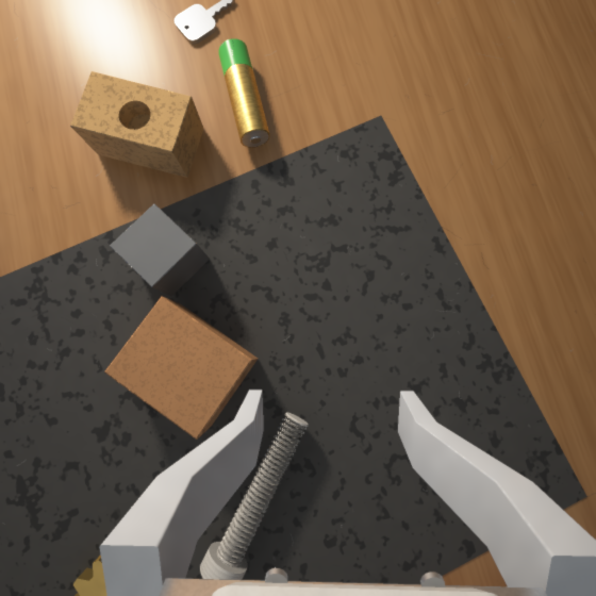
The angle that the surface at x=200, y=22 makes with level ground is 0°.
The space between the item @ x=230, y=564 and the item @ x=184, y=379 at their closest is 3.4 cm.
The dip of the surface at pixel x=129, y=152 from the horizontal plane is 90°.
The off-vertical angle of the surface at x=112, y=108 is 90°.
